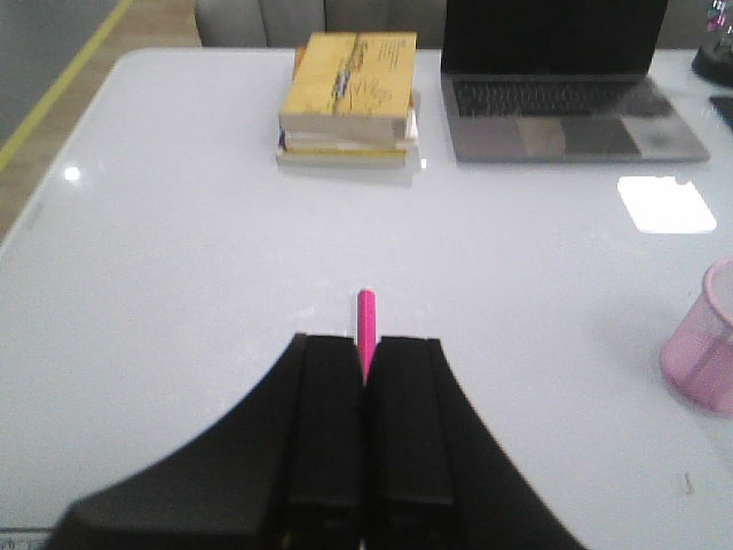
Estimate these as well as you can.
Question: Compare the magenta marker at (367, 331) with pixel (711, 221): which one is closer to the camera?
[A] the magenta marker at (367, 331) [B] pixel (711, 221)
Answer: A

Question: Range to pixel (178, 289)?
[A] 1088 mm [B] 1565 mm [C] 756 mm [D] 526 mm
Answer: D

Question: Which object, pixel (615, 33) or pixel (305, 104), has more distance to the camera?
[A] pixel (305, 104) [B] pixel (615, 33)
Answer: B

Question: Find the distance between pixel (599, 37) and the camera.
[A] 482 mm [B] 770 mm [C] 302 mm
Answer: B

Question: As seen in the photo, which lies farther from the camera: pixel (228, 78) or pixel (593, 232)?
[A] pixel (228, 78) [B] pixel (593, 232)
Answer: A

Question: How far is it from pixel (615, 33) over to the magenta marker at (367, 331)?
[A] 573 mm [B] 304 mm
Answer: A

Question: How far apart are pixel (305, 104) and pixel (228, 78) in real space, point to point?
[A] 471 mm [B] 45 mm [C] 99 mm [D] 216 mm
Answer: D

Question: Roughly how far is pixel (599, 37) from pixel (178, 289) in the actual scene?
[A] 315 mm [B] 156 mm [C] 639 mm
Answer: C

